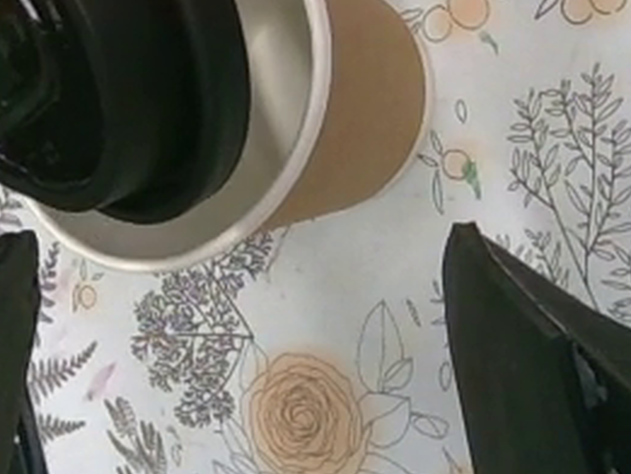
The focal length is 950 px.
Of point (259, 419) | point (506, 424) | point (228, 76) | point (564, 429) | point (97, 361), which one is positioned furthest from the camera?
point (97, 361)

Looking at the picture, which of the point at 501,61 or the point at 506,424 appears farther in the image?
the point at 501,61

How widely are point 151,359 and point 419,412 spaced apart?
0.309 feet

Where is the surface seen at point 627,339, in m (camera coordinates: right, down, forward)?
(0.033, 0.011, 0.105)

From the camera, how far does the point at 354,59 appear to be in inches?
7.83

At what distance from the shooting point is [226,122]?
0.511 feet

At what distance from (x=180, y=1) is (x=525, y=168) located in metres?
0.14

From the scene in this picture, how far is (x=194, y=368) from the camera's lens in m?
0.31

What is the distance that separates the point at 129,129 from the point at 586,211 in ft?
0.45

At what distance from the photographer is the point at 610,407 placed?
0.286 feet

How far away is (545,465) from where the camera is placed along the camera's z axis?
105 mm

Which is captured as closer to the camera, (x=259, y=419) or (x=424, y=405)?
(x=424, y=405)

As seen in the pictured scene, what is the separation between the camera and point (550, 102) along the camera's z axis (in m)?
0.25

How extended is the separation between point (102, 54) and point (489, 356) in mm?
71

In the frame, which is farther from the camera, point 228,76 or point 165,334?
point 165,334

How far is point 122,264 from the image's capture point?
0.20m

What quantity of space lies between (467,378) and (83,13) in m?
0.08

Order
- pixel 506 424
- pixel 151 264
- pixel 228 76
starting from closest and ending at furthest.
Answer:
pixel 506 424 → pixel 228 76 → pixel 151 264

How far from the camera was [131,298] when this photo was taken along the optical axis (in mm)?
318

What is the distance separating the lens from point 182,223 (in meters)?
0.20

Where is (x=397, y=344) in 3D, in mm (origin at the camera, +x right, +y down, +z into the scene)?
(22, 29, 273)

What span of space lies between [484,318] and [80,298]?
0.23 m

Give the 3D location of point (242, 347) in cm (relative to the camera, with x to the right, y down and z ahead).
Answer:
(-2.3, 3.3, 29.7)
